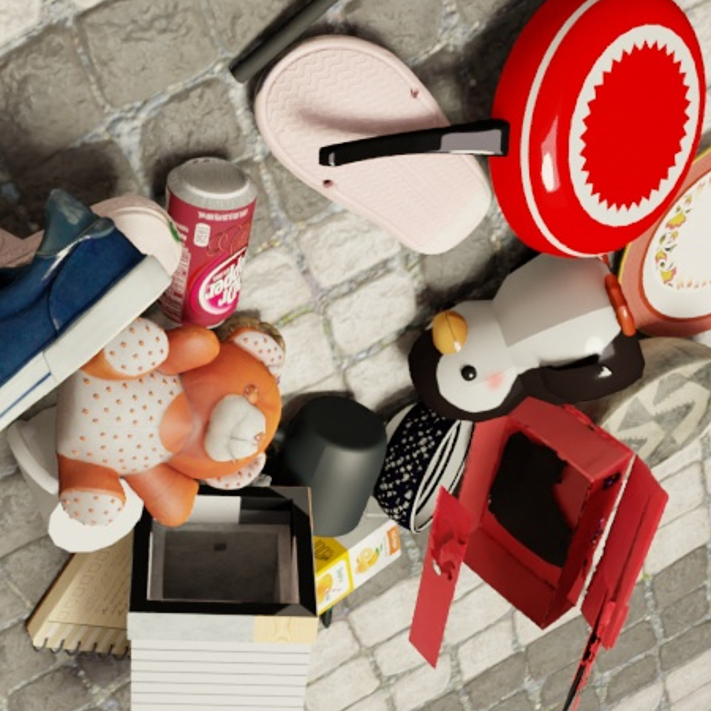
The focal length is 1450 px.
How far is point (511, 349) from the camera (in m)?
1.136
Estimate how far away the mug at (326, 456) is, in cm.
123.3
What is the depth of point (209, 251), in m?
1.001
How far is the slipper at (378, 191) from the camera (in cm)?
104.6
